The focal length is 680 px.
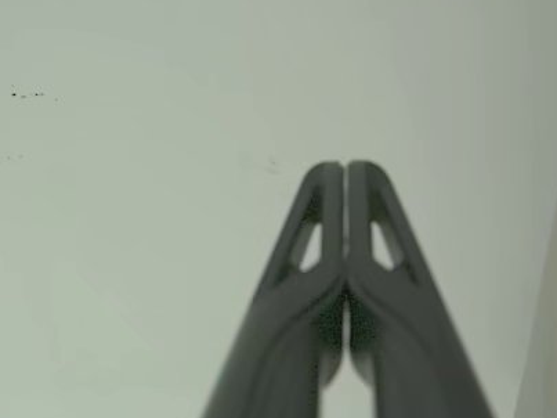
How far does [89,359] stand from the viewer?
0.858 meters

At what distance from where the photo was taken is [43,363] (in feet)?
2.846

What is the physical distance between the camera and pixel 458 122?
664 millimetres

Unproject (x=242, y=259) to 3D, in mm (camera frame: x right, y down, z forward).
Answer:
(-40, 57, 784)

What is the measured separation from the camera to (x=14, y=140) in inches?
27.94

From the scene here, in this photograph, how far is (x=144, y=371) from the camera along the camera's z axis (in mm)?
867

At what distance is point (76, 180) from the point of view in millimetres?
734

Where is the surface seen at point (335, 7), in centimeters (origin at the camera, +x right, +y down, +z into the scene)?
(5.2, -18.5, 60.4)

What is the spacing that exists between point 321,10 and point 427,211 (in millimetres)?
254

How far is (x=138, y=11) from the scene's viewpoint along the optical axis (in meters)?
0.621

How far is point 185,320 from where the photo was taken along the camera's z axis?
841mm

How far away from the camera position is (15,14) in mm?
632

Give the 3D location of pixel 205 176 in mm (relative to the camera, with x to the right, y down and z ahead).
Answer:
(-77, -35, 723)

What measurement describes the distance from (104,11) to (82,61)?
5.8cm
